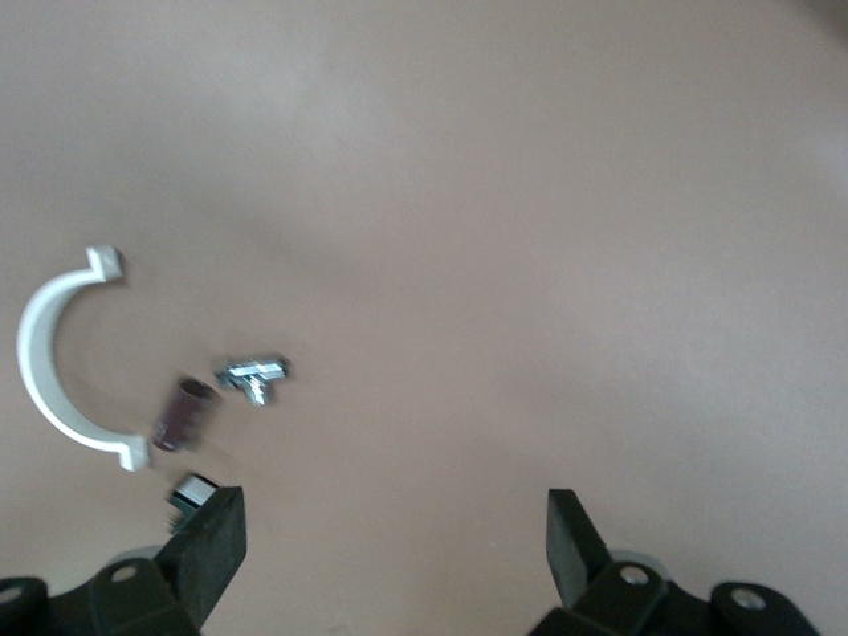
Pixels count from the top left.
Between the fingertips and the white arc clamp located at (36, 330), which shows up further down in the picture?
the fingertips
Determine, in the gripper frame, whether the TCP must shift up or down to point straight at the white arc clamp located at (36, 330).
up
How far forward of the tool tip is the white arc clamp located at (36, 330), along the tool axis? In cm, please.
29.2 centimeters
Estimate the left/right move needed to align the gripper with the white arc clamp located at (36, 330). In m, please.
0.339 meters to the left
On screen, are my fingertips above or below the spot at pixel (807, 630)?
above
